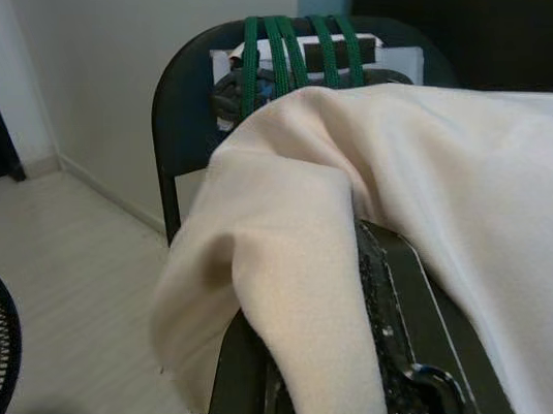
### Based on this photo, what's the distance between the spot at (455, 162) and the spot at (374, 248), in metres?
0.034

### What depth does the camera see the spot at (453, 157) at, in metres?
0.094

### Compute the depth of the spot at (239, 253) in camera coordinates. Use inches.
2.8

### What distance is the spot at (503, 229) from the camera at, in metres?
0.080

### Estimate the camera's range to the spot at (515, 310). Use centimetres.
7.1

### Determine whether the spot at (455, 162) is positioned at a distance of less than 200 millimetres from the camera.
yes

